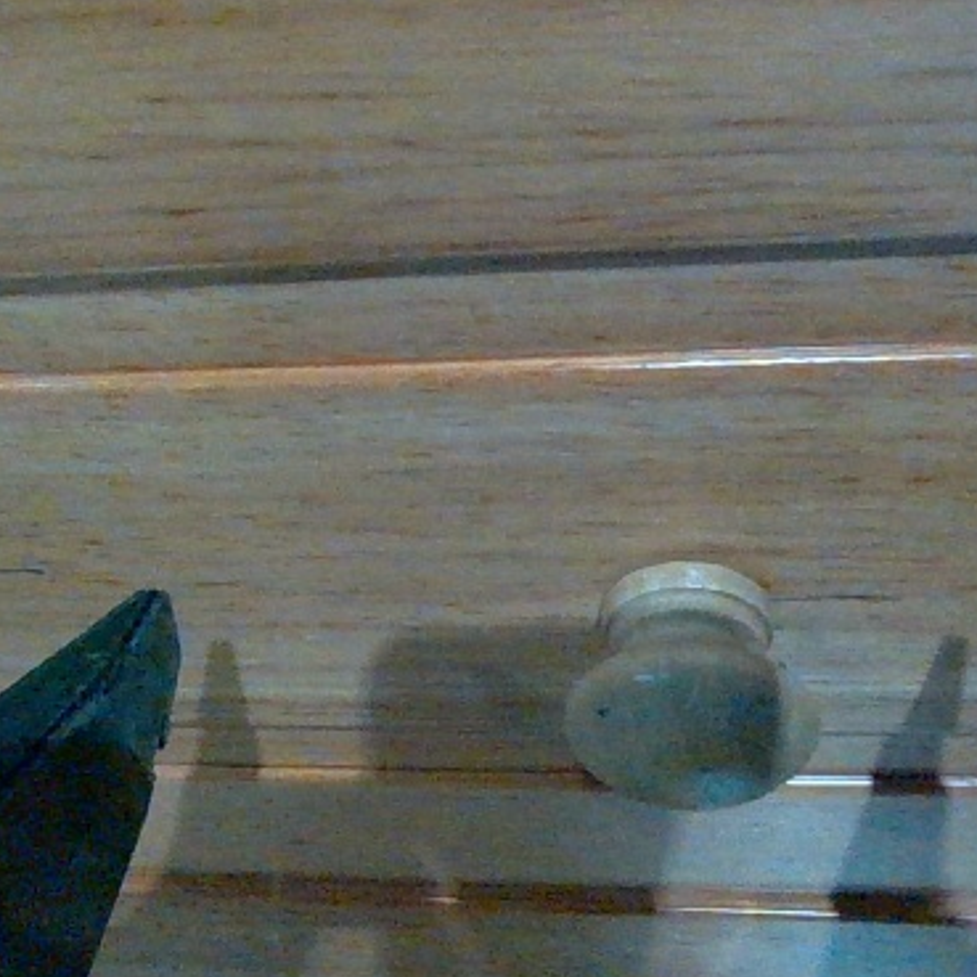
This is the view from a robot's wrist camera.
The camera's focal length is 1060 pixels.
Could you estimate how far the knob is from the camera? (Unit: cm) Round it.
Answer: 11 cm
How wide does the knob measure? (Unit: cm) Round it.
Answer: 2 cm
